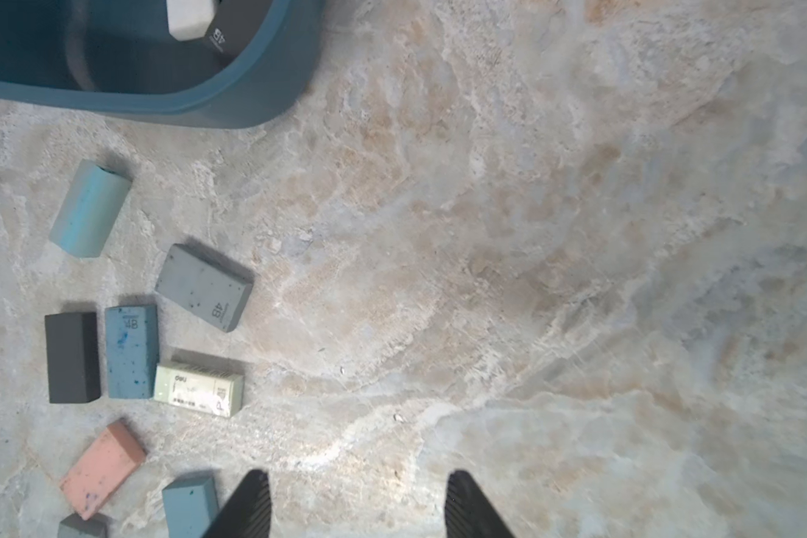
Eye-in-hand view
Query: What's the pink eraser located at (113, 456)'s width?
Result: Width-wise, the pink eraser located at (113, 456) comes in at 2.5 centimeters.
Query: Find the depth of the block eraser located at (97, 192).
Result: The block eraser located at (97, 192) appears at a camera distance of 21.0 centimeters.
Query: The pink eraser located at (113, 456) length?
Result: The estimated length of the pink eraser located at (113, 456) is 4.7 centimeters.
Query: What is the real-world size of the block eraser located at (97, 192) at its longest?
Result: Along its longest axis, the block eraser located at (97, 192) measures 4.5 centimeters.
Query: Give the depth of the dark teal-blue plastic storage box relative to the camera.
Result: The dark teal-blue plastic storage box has a depth from the camera of 20.9 centimeters.
